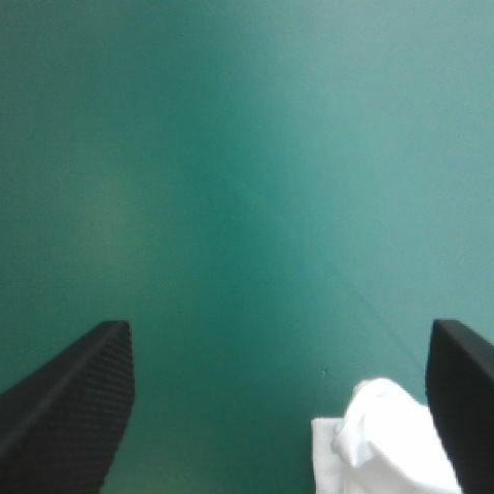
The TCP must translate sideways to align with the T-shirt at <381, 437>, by thirty-nine millimetres right.
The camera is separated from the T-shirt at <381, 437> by two hundred two millimetres.
